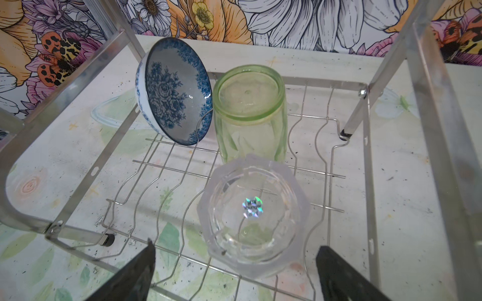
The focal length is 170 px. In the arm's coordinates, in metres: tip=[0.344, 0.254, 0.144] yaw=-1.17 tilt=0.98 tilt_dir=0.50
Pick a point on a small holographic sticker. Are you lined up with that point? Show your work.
Small holographic sticker: at (252, 207)
Where the gripper would land if lowered vertically: (234, 256)
Error right in the image ≈ 0.012 m
Error up in the image ≈ 0.024 m
Image right, in the arm's axes = (cos(yaw), sin(yaw)) = (cos(-1.17), sin(-1.17)) = (0.390, -0.921)
Image up, in the arm's axes = (-sin(yaw), cos(yaw)) = (0.921, 0.390)
Move = error right * image right + error up * image up = 0.012 * (0.390, -0.921) + 0.024 * (0.921, 0.390) = (0.027, -0.002) m
Target = tip + move = (0.344, 0.254) + (0.027, -0.002) = (0.371, 0.252) m
Length of the move = sqrt(0.027^2 + (-0.002)^2) = 0.027 m
Lined up (within 0.02 m)? 0.027 >= 0.02, so no
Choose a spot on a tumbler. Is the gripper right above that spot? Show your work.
Tumbler: at (250, 112)
Where the gripper would land if lowered vertically: (234, 256)
Error right in the image ≈ 0.015 m
Error up in the image ≈ 0.092 m
Image right, in the arm's axes = (cos(yaw), sin(yaw)) = (cos(-1.17), sin(-1.17)) = (0.390, -0.921)
Image up, in the arm's axes = (-sin(yaw), cos(yaw)) = (0.921, 0.390)
Move = error right * image right + error up * image up = 0.015 * (0.390, -0.921) + 0.092 * (0.921, 0.390) = (0.091, 0.022) m
Target = tip + move = (0.344, 0.254) + (0.091, 0.022) = (0.435, 0.276) m
Length of the move = sqrt(0.091^2 + 0.022^2) = 0.094 m
Lined up (within 0.02 m)? 0.094 >= 0.02, so no
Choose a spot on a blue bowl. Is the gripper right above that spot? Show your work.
Blue bowl: at (172, 91)
Where the gripper would land if lowered vertically: (234, 256)
Error right in the image ≈ -0.098 m
Error up in the image ≈ 0.201 m
Image right, in the arm's axes = (cos(yaw), sin(yaw)) = (cos(-1.17), sin(-1.17)) = (0.390, -0.921)
Image up, in the arm's axes = (-sin(yaw), cos(yaw)) = (0.921, 0.390)
Move = error right * image right + error up * image up = -0.098 * (0.390, -0.921) + 0.201 * (0.921, 0.390) = (0.147, 0.169) m
Target = tip + move = (0.344, 0.254) + (0.147, 0.169) = (0.491, 0.423) m
Length of the move = sqrt(0.147^2 + 0.169^2) = 0.224 m
Lined up (within 0.02 m)? 0.224 >= 0.02, so no
